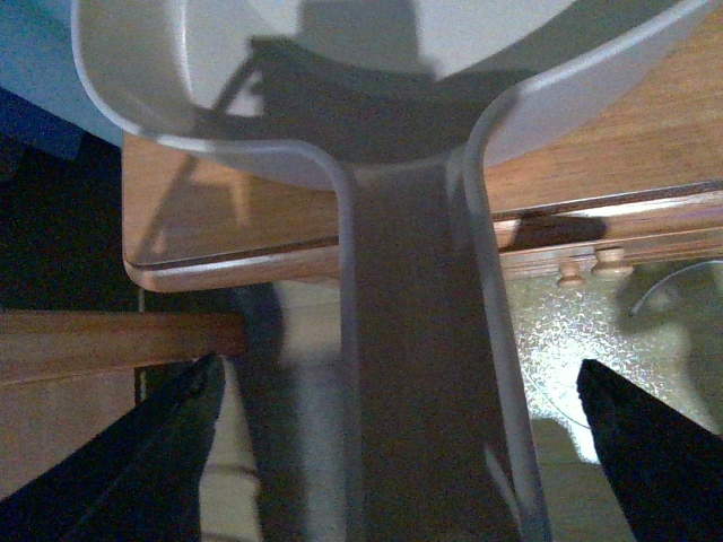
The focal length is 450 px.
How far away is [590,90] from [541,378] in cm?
55.5

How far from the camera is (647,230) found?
146 millimetres

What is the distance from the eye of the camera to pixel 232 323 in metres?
0.691

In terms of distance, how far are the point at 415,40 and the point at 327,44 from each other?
0.035 m

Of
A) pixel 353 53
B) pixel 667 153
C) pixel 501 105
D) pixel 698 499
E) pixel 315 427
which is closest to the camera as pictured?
pixel 698 499

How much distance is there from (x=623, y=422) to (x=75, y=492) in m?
0.093

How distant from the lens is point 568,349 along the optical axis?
0.589m

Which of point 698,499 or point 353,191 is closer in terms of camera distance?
point 698,499

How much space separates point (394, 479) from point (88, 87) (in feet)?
0.451

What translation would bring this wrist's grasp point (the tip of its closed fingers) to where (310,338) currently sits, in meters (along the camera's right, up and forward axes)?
(-0.086, -0.072, 0.586)

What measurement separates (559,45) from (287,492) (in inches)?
27.01

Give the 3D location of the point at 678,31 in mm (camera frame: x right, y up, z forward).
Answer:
(65, 50, 92)

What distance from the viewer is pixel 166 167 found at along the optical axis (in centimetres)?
19.3

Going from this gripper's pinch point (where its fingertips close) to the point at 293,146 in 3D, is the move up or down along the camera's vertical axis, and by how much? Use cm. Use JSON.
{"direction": "up", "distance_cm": 5.1}

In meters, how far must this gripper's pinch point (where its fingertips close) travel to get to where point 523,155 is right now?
0.089

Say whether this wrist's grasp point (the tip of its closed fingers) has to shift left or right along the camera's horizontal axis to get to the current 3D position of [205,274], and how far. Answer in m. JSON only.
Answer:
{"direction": "left", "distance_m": 0.074}

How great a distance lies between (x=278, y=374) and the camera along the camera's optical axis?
69.7 centimetres

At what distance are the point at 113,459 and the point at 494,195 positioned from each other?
0.128m

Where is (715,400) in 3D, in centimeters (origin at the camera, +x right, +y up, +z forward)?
(42.6, -14.8, 53.7)

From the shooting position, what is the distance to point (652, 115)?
0.139 metres

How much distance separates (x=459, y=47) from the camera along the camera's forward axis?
0.161m

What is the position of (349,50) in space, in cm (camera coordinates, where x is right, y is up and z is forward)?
(-0.4, 8.8, 17.4)

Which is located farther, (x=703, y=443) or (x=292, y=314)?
(x=292, y=314)

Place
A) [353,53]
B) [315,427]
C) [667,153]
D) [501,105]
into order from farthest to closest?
[315,427]
[353,53]
[667,153]
[501,105]

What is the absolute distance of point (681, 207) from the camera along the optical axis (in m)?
0.138

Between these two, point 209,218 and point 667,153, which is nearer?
point 667,153

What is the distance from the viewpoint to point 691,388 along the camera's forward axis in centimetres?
54.5
